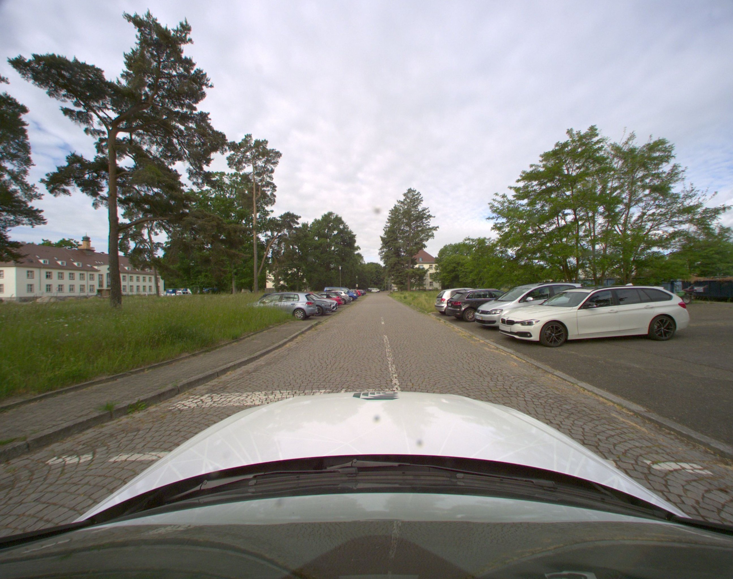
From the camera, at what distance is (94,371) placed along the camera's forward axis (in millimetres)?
4701

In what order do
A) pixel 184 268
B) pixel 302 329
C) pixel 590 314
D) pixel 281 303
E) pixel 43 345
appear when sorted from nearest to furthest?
pixel 43 345
pixel 590 314
pixel 302 329
pixel 281 303
pixel 184 268

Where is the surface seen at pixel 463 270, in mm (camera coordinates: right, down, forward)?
(25694, -4733, 77072)

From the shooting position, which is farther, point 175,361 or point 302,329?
point 302,329

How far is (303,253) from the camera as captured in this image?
76.7 metres

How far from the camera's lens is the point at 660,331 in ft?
22.8

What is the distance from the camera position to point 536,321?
702 cm

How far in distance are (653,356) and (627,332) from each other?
1.60 metres

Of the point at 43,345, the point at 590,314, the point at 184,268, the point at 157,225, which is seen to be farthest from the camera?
the point at 184,268

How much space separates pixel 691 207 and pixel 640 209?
3.05 metres

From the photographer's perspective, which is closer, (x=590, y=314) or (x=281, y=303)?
(x=590, y=314)

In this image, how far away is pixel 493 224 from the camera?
17890 mm

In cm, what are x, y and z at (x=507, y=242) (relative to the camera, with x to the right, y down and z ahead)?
(832, -272, 1684)

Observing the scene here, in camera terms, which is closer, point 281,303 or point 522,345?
point 522,345

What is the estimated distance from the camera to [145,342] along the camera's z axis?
5895mm

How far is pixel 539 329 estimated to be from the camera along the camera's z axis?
6.97 metres

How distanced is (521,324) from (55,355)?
391 inches

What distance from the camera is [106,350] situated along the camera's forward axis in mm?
5323

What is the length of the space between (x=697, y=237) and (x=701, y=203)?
13.5ft

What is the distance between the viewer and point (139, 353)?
5649 mm

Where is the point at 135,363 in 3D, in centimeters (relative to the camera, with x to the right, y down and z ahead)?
(-455, 144, 529)

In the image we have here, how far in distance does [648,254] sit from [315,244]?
67.3 meters

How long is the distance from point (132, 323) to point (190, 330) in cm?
173
